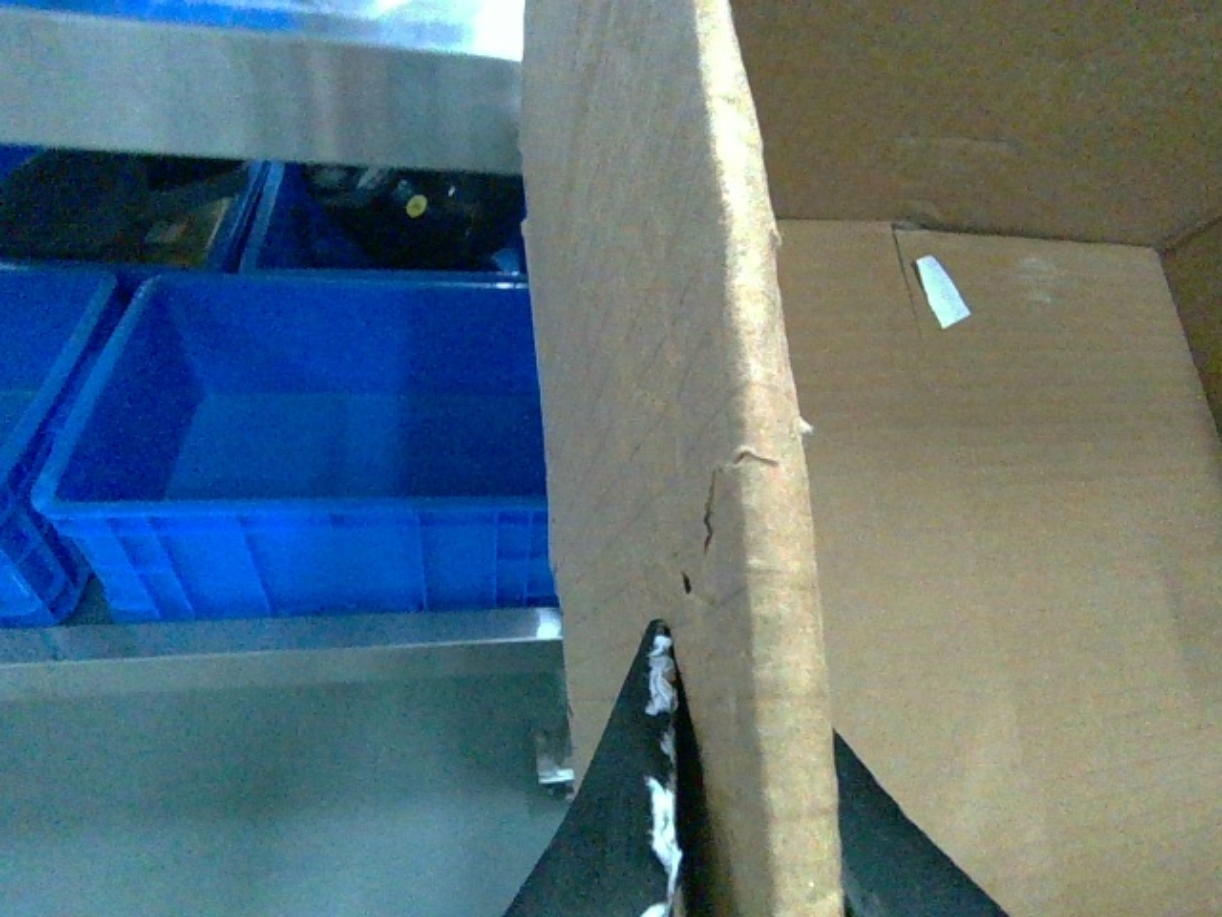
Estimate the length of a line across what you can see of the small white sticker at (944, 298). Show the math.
Physical span ≈ 3.1 cm
Edge pixels: (924, 257), (956, 322)
Apparent span = sqrt((956 - 924)^2 + (322 - 257)^2) = 72 px
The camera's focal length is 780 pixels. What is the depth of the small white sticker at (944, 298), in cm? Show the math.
Depth = focal length * physical span / apparent span = 780 * 3.1 / 72 = 33.6 cm
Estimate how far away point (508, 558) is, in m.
0.694
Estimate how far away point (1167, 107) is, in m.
0.272
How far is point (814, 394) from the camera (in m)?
0.295
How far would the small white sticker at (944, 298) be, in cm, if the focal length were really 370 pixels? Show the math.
Depth = focal length * physical span / apparent span = 370 * 3.1 / 72 = 15.9 cm
